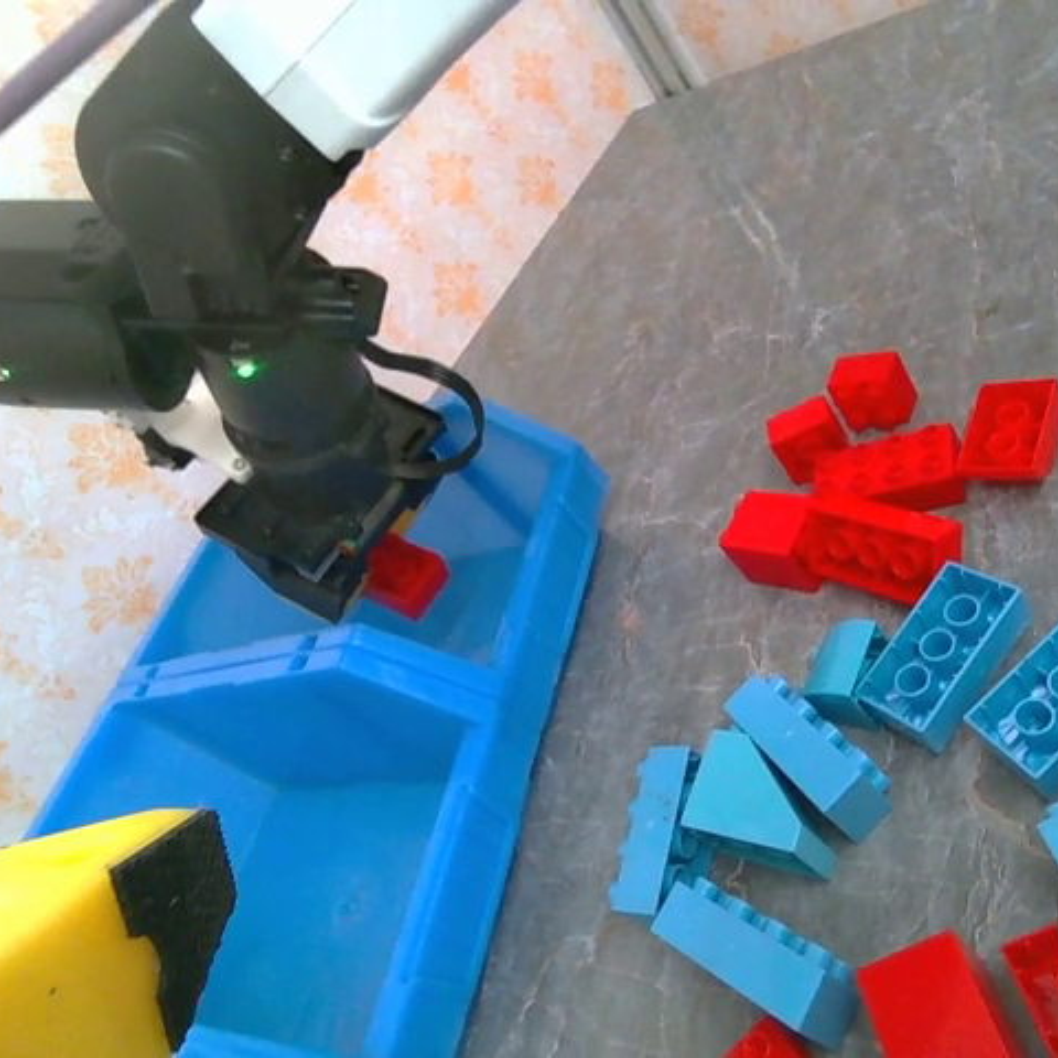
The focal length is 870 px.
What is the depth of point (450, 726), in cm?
38.1
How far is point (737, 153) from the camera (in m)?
0.697
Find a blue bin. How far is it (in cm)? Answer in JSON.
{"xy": [536, 640], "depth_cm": 40.5}
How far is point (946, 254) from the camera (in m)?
0.475
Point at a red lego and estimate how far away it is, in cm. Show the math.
Location: (404, 578)
Opposite edges: (390, 606), (420, 545)
Apparent size = √((420 − 390)² + (606 − 545)²) = 68 px
Physical size ≈ 3.5 cm
Depth = focal length × physical size ÷ apparent size = 870 × 3.5 ÷ 68 = 44.8 cm
